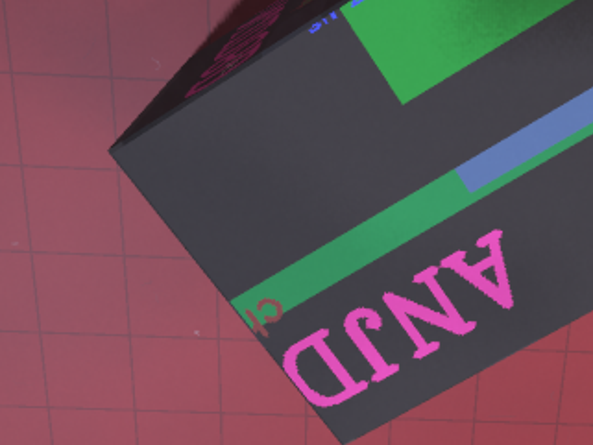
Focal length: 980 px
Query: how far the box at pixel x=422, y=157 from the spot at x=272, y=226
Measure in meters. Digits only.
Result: 0.031
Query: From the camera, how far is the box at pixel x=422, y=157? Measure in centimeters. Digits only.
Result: 17.9
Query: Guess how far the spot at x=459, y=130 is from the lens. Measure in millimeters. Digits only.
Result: 176
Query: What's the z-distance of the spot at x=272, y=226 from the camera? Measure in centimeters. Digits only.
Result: 18.8
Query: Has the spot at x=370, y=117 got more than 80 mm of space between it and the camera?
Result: yes
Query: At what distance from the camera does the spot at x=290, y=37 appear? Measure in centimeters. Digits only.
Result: 17.4
